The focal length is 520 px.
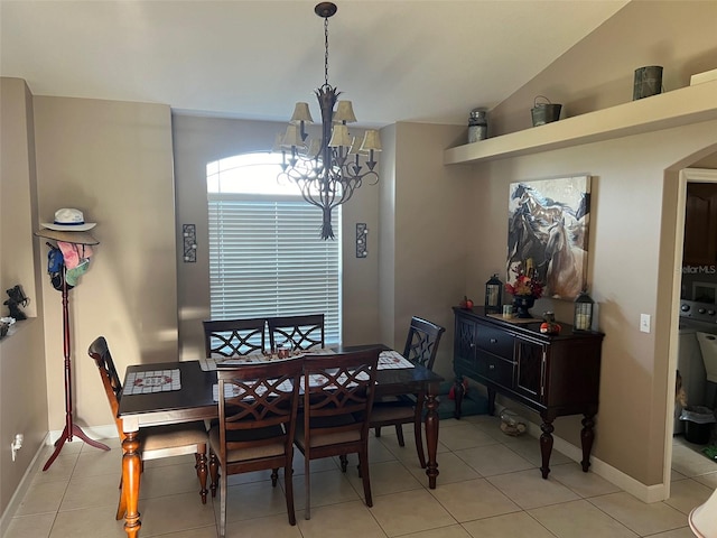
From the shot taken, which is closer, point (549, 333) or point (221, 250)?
point (549, 333)

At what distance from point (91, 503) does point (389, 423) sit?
6.33ft

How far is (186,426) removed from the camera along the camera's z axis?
3.21 m

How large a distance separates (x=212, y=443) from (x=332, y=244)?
2.46m

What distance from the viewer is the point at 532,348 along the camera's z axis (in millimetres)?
3631

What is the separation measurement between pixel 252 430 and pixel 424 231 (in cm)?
255

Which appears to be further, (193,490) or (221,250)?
(221,250)

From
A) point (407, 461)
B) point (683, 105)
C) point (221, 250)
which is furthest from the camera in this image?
point (221, 250)

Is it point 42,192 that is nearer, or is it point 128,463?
point 128,463

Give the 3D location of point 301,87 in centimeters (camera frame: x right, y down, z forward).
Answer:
(-44, -139, 402)

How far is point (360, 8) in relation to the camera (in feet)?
10.4

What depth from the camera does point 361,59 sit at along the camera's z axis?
3732 millimetres

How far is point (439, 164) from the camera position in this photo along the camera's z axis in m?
4.88

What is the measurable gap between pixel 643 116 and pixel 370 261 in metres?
2.80

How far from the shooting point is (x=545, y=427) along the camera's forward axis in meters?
3.53

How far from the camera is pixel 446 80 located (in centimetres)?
412

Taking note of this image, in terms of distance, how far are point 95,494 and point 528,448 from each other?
309cm

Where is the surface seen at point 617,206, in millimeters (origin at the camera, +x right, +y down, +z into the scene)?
(1698, -407, 3422)

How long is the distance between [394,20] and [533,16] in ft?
3.00

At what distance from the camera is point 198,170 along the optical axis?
4.50 metres

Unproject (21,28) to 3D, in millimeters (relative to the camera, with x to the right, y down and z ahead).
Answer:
(-2025, -1445, 3145)

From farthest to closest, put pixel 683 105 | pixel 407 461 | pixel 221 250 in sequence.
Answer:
pixel 221 250 > pixel 407 461 > pixel 683 105

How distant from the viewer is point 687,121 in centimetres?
283
